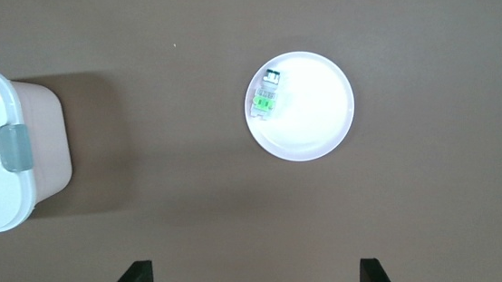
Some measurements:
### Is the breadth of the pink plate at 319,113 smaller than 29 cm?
yes

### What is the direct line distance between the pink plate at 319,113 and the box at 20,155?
45.2 cm

